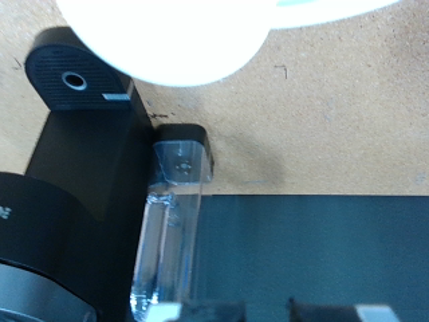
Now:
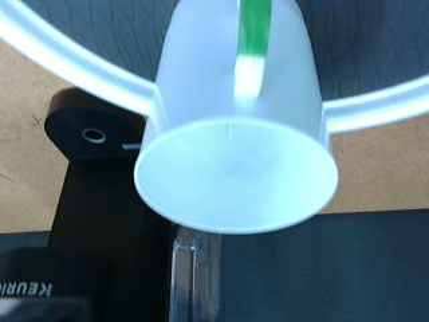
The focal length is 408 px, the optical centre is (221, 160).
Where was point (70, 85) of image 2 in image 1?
[53, 24]
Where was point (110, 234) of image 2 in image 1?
[82, 180]
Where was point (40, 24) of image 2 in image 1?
out of view
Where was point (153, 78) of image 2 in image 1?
out of view
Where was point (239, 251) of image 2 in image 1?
[221, 226]
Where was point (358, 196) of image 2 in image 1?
[346, 176]
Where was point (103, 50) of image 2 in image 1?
out of view
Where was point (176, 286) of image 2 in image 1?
[145, 237]
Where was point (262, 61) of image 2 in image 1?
out of view
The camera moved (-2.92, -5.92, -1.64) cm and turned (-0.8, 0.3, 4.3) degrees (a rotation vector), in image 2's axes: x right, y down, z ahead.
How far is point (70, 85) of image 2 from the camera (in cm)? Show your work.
Same point in image 1: (53, 24)
Lens distortion: small
Corrected for the turn = (53, 24) rotated by (0.8, -0.3, -4.3) degrees = (40, 31)
Parallax in y = 31 − 85 = -54 px
Pixels from centre = 31 − 160 = -129 px
Depth = (focal length × move down − pixels from centre × move ahead) ÷ parallax = (408 × (-5.92) − (-129) × (-1.64)) ÷ (-54) = (-2415.36 − 211.56) ÷ (-54) = -2626.92 ÷ (-54) = 48.6 cm
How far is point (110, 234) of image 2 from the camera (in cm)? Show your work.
Same point in image 1: (82, 180)
Lens distortion: small
Corrected for the turn = (82, 180) rotated by (0.8, -0.3, -4.3) degrees = (81, 185)
Parallax in y = 185 − 234 = -49 px
Pixels from centre = 185 − 160 = 25 px
Depth = (focal length × move down − pixels from centre × move ahead) ÷ parallax = (408 × (-5.92) − 25 × (-1.64)) ÷ (-49) = (-2415.36 − (-41)) ÷ (-49) = -2374.36 ÷ (-49) = 48.5 cm
